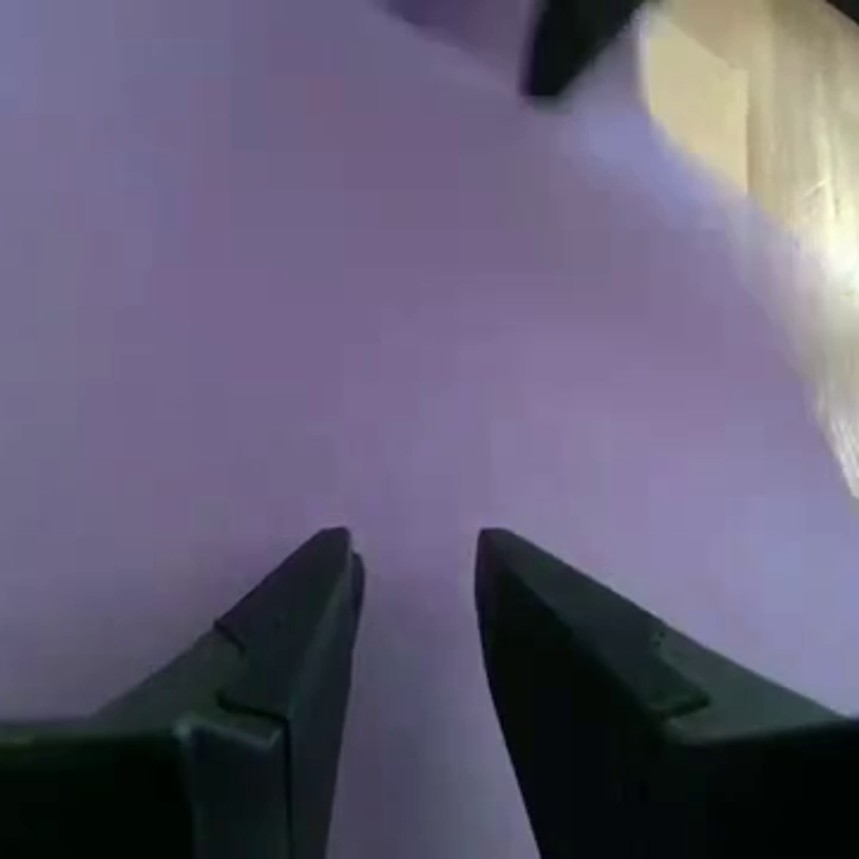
If I'm looking through this camera, how far away is the purple sheet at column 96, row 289? Answer in inches.
=> Estimated at 4.6 inches.
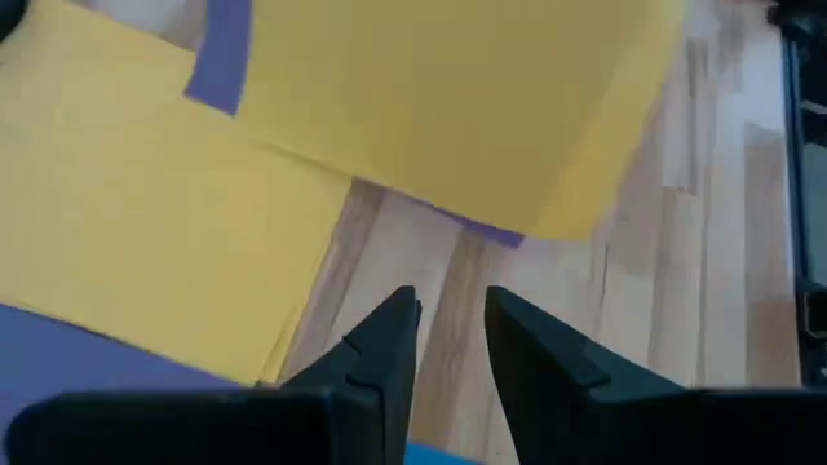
If I'm looking through this camera, how far away is the yellow sheet at column 168, row 224? Answer in inches.
=> Estimated at 12.2 inches.
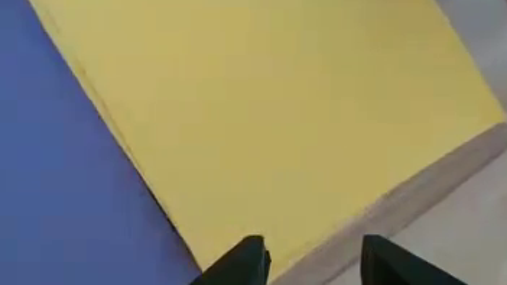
If I'm looking through this camera, how far away is the yellow sheet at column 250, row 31? Answer in inches.
=> Estimated at 10.9 inches.
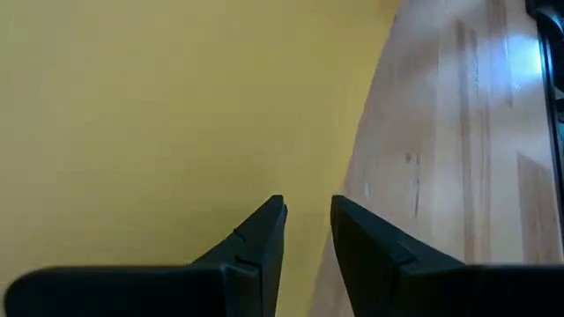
If I'm looking through this camera, how far away is the yellow sheet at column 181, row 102? Answer in inches.
=> Estimated at 4.5 inches.
